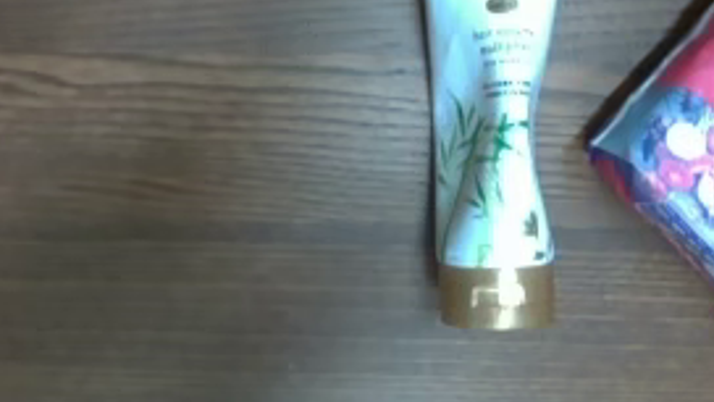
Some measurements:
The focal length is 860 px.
Find the real distance, not the image one, between point [431, 124] and point [1, 90]. Reply in plain English.
Going straight from point [431, 124] to point [1, 90] covers 18.6 cm.
Find the real distance, not the image one, between point [108, 19] and point [3, 85]. Reply in plain English.
Going straight from point [108, 19] to point [3, 85] covers 5.3 cm.
Find the real distance, not the image one, between point [358, 295] and point [631, 111]. Reply in plain English.
Going straight from point [358, 295] to point [631, 111] covers 14.2 cm.
what is distance of point [3, 85] to the camera
Reply in plain English.
The estimated depth of point [3, 85] from the camera is 36.8 cm.
